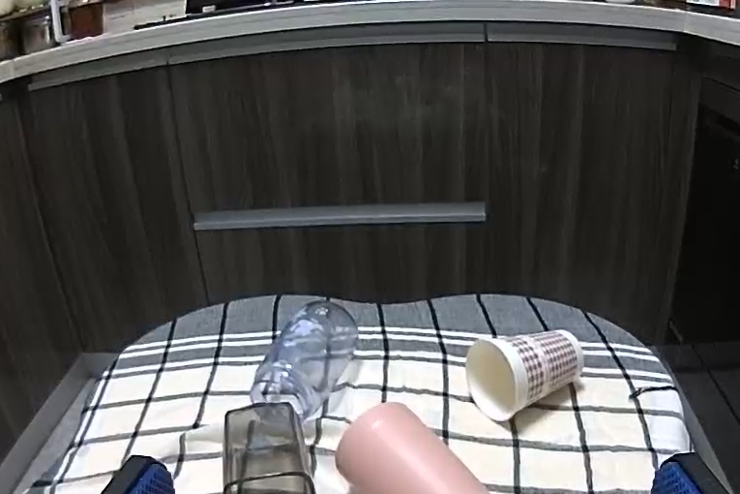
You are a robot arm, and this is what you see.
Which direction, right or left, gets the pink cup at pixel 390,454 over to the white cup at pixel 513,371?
right
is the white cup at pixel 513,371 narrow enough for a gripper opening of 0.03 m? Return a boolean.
false
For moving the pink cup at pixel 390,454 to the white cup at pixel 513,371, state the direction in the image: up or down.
up
